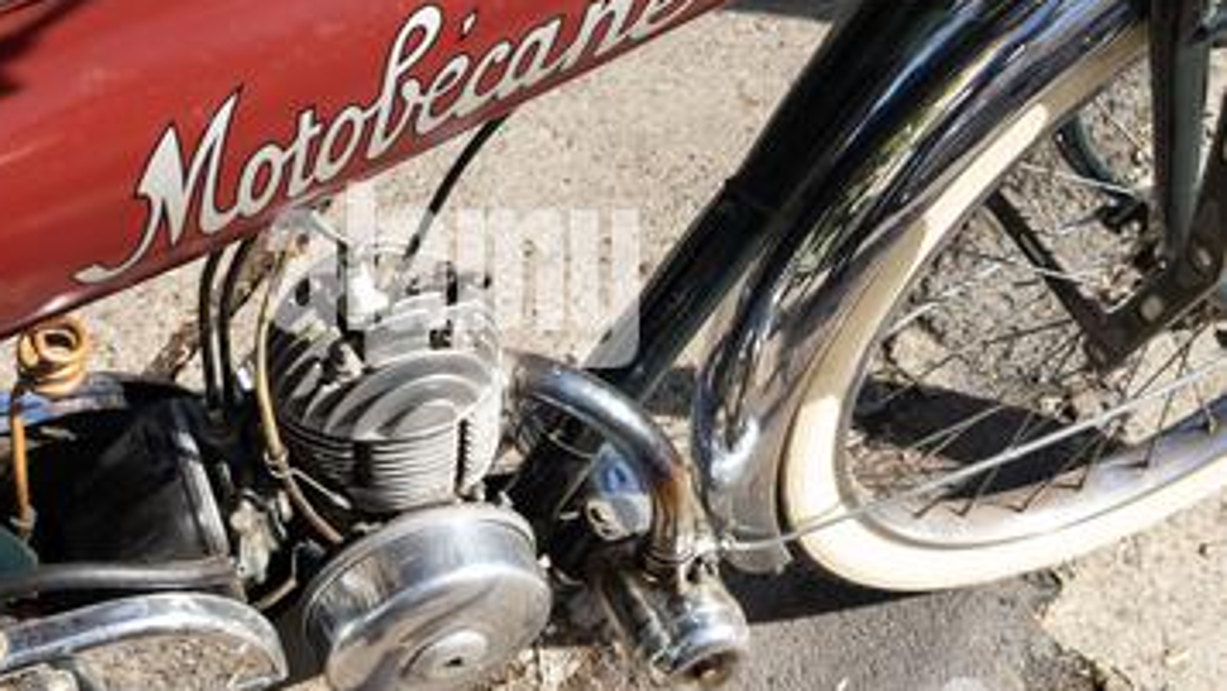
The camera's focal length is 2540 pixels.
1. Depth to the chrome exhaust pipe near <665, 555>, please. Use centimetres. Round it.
approx. 151 cm
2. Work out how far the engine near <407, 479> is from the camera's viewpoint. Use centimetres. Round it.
approx. 141 cm
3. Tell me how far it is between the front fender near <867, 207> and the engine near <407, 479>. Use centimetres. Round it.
approx. 30 cm
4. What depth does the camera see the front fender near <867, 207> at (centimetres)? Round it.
approx. 140 cm
